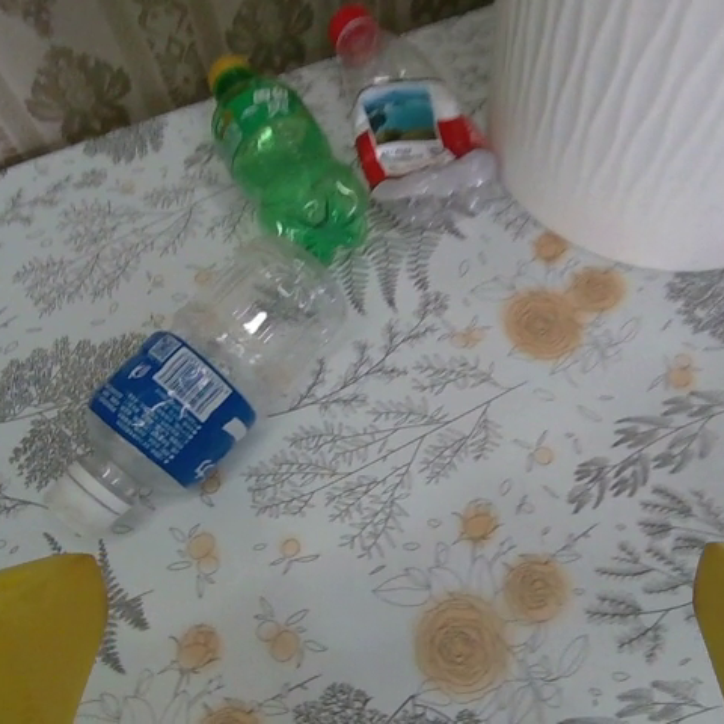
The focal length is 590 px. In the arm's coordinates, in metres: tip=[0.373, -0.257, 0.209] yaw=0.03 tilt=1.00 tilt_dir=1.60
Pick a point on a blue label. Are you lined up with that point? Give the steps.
Blue label: at (205, 385)
Going straight down, the gripper lands at: (396, 664)
Gap right in the image ~ -0.081 m
Gap up in the image ~ 0.105 m
Image right, in the arm's axes = (cos(yaw), sin(yaw)) = (cos(0.03), sin(0.03)) = (1.000, 0.030)
Image up, in the arm's axes = (-sin(yaw), cos(yaw)) = (-0.030, 1.000)
Move = gap right * image right + gap up * image up = -0.081 * (1.000, 0.030) + 0.105 * (-0.030, 1.000) = (-0.084, 0.103) m
New position = tip + move = (0.373, -0.257) + (-0.084, 0.103) = (0.289, -0.154) m
Length of the move = sqrt((-0.084)**2 + 0.103**2) = 0.133 m
Lined up (within 0.02 m)? 0.133 >= 0.02, so no
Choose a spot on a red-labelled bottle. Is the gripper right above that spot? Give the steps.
Red-labelled bottle: at (409, 128)
Going straight down, the gripper lands at: (396, 664)
Gap right in the image ~ 0.013 m
Gap up in the image ~ 0.283 m
Image right, in the arm's axes = (cos(yaw), sin(yaw)) = (cos(0.03), sin(0.03)) = (1.000, 0.030)
Image up, in the arm's axes = (-sin(yaw), cos(yaw)) = (-0.030, 1.000)
Move = gap right * image right + gap up * image up = 0.013 * (1.000, 0.030) + 0.283 * (-0.030, 1.000) = (0.005, 0.283) m
New position = tip + move = (0.373, -0.257) + (0.005, 0.283) = (0.378, 0.026) m
Length of the move = sqrt(0.005**2 + 0.283**2) = 0.283 m
Lined up (within 0.02 m)? 0.283 >= 0.02, so no
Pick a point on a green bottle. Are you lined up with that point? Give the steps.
Green bottle: at (281, 166)
Going straight down, the gripper lands at: (396, 664)
Gap right in the image ~ -0.058 m
Gap up in the image ~ 0.237 m
Image right, in the arm's axes = (cos(yaw), sin(yaw)) = (cos(0.03), sin(0.03)) = (1.000, 0.030)
Image up, in the arm's axes = (-sin(yaw), cos(yaw)) = (-0.030, 1.000)
Move = gap right * image right + gap up * image up = -0.058 * (1.000, 0.030) + 0.237 * (-0.030, 1.000) = (-0.065, 0.235) m
New position = tip + move = (0.373, -0.257) + (-0.065, 0.235) = (0.308, -0.022) m
Length of the move = sqrt((-0.065)**2 + 0.235**2) = 0.244 m
Lined up (within 0.02 m)? 0.244 >= 0.02, so no
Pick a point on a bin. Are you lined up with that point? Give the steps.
Bin: at (665, 121)
Going straight down, the gripper lands at: (396, 664)
Gap right in the image ~ 0.122 m
Gap up in the image ~ 0.203 m
Image right, in the arm's axes = (cos(yaw), sin(yaw)) = (cos(0.03), sin(0.03)) = (1.000, 0.030)
Image up, in the arm's axes = (-sin(yaw), cos(yaw)) = (-0.030, 1.000)
Move = gap right * image right + gap up * image up = 0.122 * (1.000, 0.030) + 0.203 * (-0.030, 1.000) = (0.116, 0.207) m
New position = tip + move = (0.373, -0.257) + (0.116, 0.207) = (0.489, -0.050) m
Length of the move = sqrt(0.116**2 + 0.207**2) = 0.237 m
Lined up (within 0.02 m)? 0.237 >= 0.02, so no
